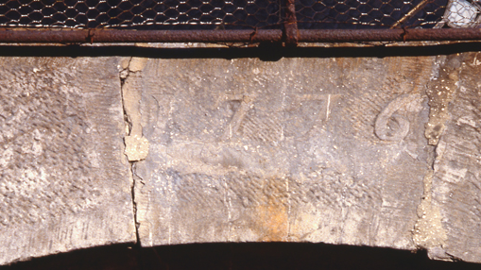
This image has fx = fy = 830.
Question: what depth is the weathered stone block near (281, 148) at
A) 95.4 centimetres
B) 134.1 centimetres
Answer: B)

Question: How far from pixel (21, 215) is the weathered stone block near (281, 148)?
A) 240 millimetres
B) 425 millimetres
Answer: B)

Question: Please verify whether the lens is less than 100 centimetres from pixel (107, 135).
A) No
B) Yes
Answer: A)

